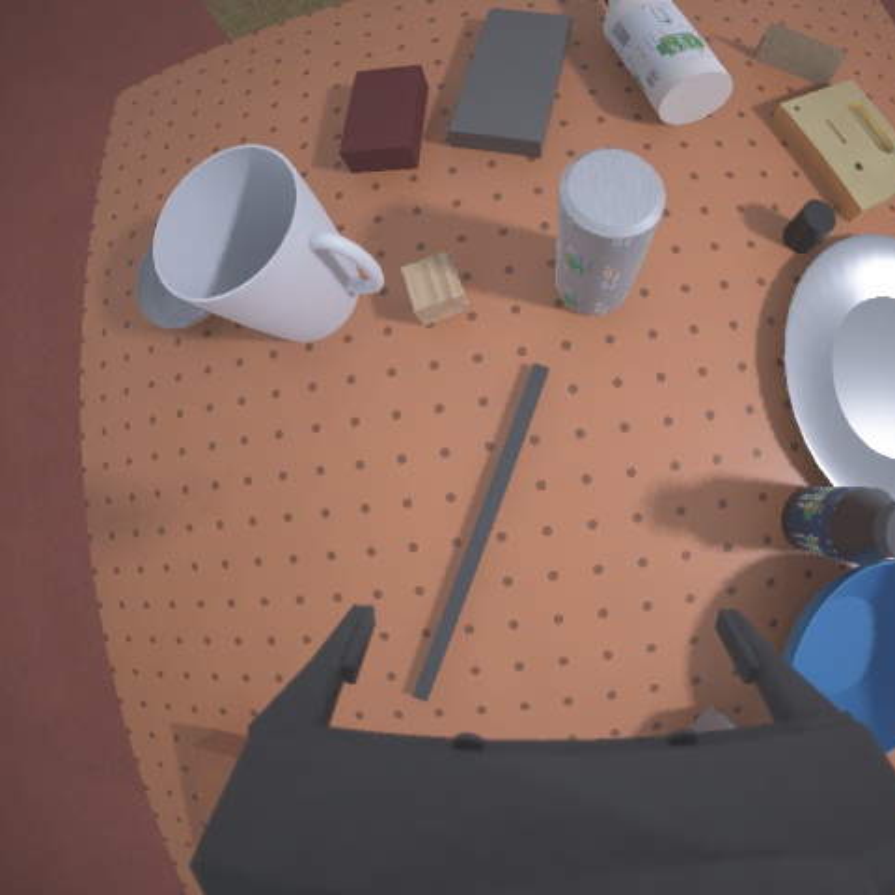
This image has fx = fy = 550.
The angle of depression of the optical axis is 79°.
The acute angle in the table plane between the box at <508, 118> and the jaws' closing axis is 79°.
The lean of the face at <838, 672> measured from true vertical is 90°.
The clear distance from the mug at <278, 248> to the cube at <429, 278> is 1.5 centimeters.
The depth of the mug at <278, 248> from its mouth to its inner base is 12.4 centimeters.
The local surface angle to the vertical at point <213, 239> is 4°.
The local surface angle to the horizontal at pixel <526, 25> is 0°.
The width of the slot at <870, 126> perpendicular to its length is 2.2 centimeters.
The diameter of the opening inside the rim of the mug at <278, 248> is 9.5 centimeters.
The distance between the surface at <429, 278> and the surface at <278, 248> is 11.6 centimeters.
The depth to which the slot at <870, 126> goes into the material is 0.8 centimeters.
